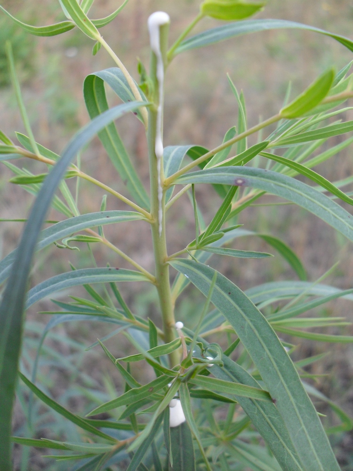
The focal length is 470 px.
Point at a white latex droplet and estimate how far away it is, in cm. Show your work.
Location: (176, 413)
Endpoints: (175, 426), (176, 399)
Size in the image = sqrt((176 - 175)^2 + (426 - 399)^2) = 27 px
Real size ≈ 1.1 cm
Depth = focal length * real size / size in the image = 470 * 1.1 / 27 = 19.1 cm
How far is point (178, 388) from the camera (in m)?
0.174
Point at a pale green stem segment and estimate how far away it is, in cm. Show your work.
Location: (156, 178)
Endpoints: (153, 14), (172, 365)
Size in the image = sqrt((172 - 153)^2 + (365 - 14)^2) = 352 px
Real size ≈ 13.1 cm
Depth = focal length * real size / size in the image = 470 * 13.1 / 352 = 17.5 cm
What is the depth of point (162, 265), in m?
0.199
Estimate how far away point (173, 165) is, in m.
0.202
